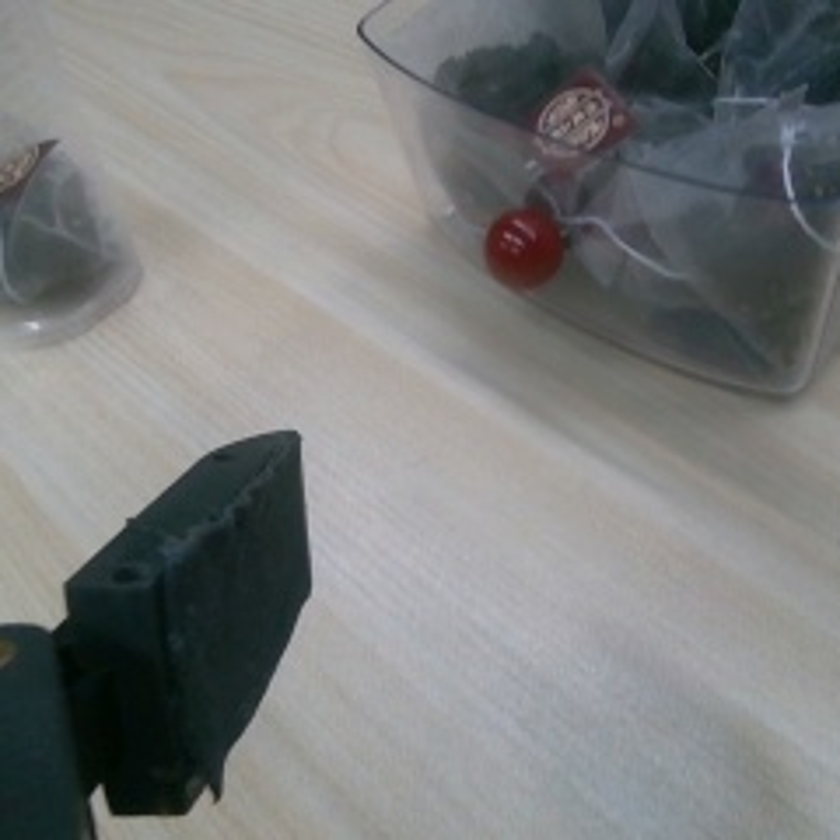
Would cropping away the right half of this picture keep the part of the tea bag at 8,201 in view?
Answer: Yes
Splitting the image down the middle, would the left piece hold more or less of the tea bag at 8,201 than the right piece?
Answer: More
